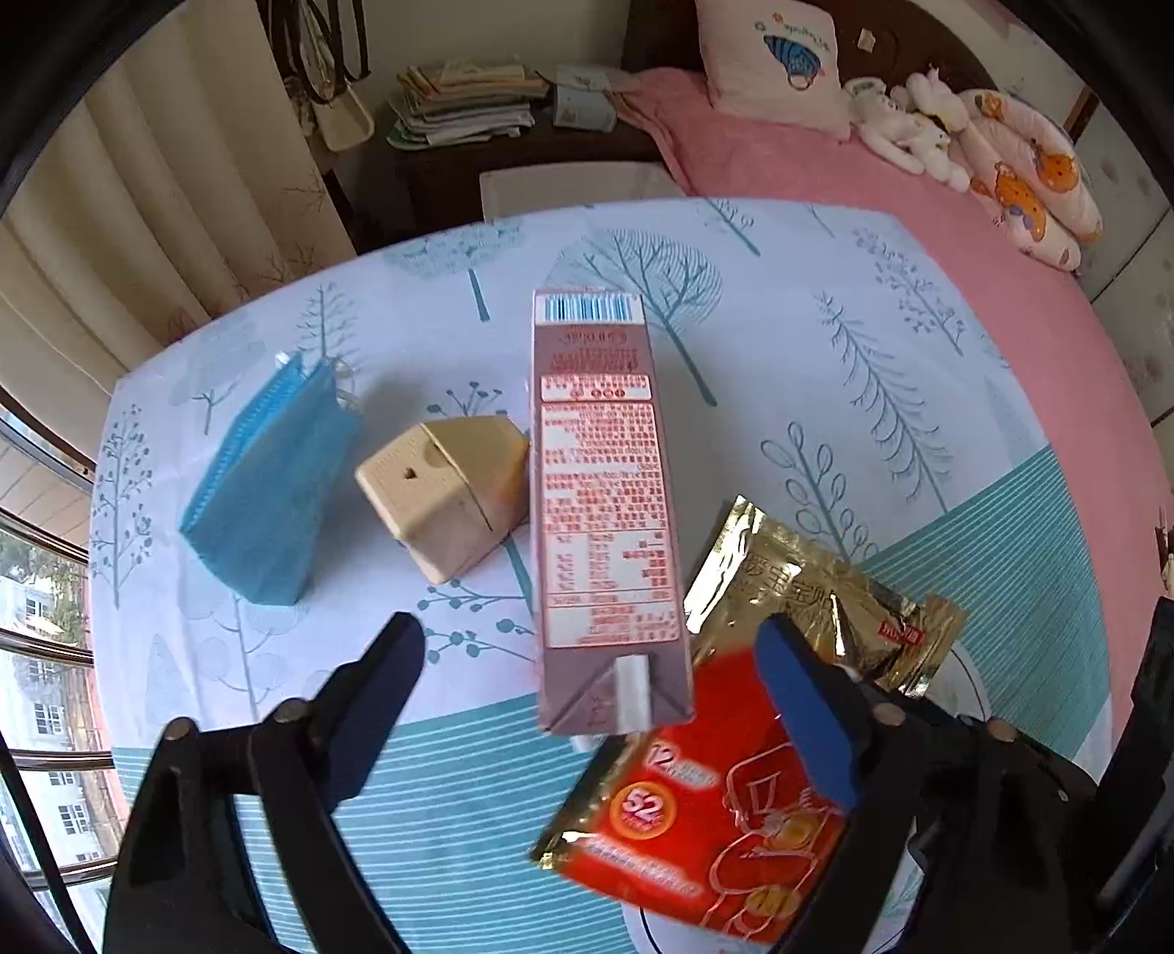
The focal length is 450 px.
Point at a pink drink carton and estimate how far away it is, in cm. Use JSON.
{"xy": [601, 478], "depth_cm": 12.0}
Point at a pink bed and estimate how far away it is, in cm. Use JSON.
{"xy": [806, 169], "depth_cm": 53.0}
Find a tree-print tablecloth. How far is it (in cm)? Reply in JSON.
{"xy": [843, 353], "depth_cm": 21.2}
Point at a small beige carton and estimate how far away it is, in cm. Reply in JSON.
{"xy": [448, 492], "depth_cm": 10.9}
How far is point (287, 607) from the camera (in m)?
0.148
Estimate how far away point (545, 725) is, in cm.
10.0
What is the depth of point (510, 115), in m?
0.561
